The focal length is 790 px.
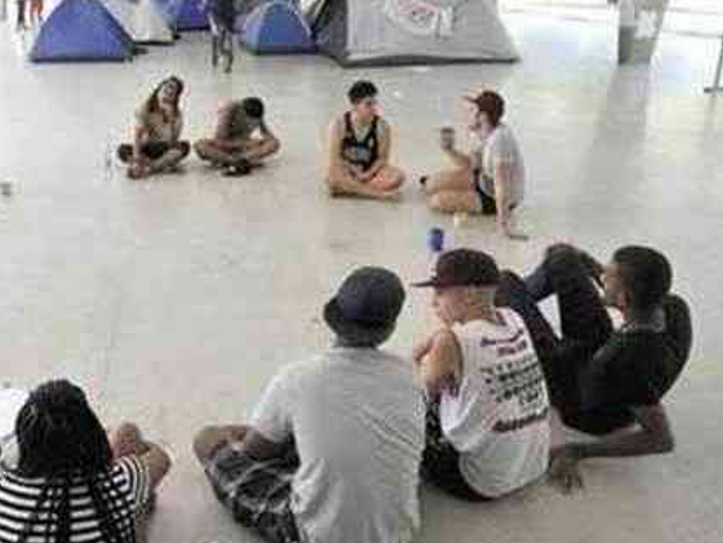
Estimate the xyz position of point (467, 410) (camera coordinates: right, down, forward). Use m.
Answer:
(0.31, 0.41, 2.44)

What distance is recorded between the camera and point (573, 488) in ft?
8.90

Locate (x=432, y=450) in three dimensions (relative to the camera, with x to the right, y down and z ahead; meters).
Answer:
(0.21, 0.56, 2.55)

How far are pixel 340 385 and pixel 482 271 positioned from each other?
0.60 meters

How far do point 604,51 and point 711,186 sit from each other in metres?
9.53

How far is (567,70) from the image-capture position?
12278 mm

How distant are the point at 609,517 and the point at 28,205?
4204mm

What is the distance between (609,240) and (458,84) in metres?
6.04

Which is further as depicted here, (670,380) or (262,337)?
(262,337)

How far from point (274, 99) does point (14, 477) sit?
8094 mm

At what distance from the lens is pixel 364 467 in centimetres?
206

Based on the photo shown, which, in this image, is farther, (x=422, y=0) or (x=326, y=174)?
(x=422, y=0)

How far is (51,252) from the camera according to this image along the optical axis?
443 cm

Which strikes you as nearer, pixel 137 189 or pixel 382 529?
pixel 382 529

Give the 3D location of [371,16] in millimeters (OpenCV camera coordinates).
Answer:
(131, -3885, 12079)

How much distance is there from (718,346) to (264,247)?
7.79 feet

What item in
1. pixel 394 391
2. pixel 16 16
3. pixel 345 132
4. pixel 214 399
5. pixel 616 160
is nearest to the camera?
pixel 394 391

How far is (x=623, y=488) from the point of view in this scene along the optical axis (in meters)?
2.76

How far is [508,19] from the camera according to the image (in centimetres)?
2432

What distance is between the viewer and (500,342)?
7.83 ft

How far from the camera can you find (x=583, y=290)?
10.1 ft

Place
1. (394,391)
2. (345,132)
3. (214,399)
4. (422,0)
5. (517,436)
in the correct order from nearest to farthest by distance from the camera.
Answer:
1. (394,391)
2. (517,436)
3. (214,399)
4. (345,132)
5. (422,0)

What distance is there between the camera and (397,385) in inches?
81.6
